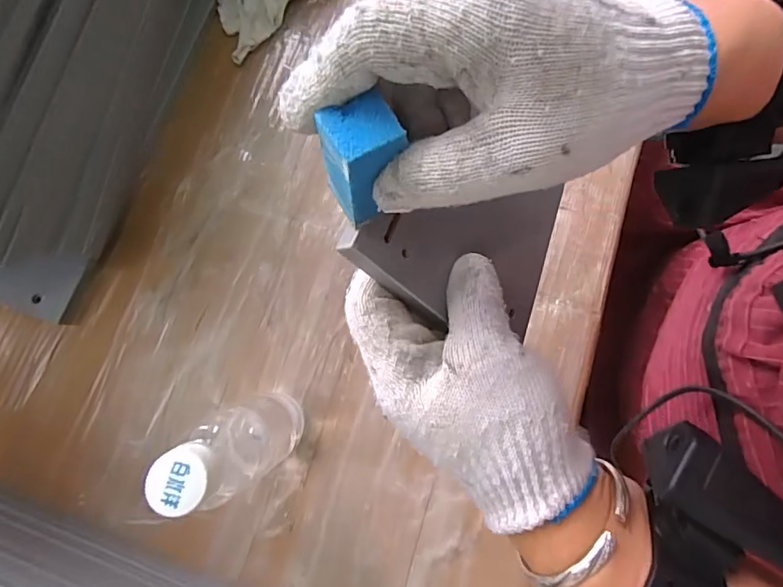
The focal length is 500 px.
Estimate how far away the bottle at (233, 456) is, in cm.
34.1
